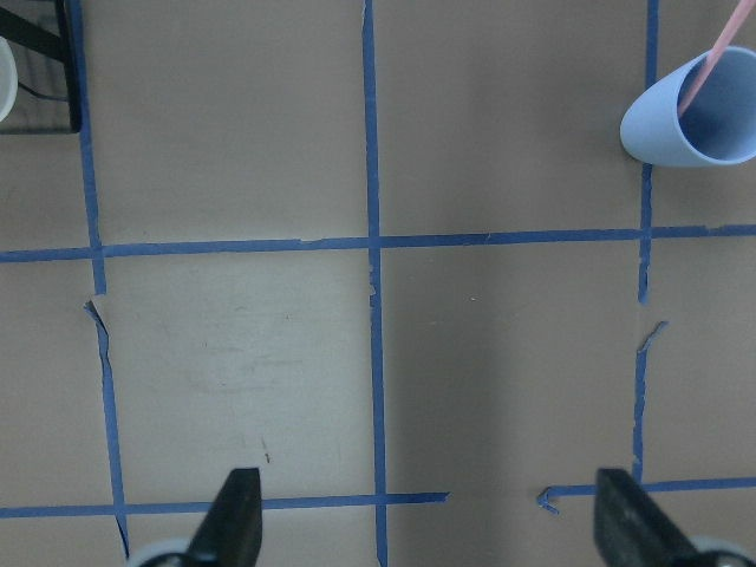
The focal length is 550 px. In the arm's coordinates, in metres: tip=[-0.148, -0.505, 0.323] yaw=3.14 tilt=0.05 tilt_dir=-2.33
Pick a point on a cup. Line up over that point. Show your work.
Cup: pixel (715, 132)
Where the gripper would land: (385, 322)
Offset right in the image ≈ 0.265 m
Offset up in the image ≈ 0.152 m
Image right, in the arm's axes = (cos(yaw), sin(yaw)) = (cos(3.14), sin(3.14)) = (-1.000, 0.002)
Image up, in the arm's axes = (-sin(yaw), cos(yaw)) = (-0.002, -1.000)
Move = offset right × image right + offset up × image up = 0.265 × (-1.000, 0.002) + 0.152 × (-0.002, -1.000) = (-0.265, -0.151) m
Goal = tip + move = (-0.148, -0.505) + (-0.265, -0.151) = (-0.413, -0.656) m
Distance to move = √((-0.265)² + (-0.151)²) = 0.305 m
Already lined up (within 0.02 m)? 0.305 ≥ 0.02, so no
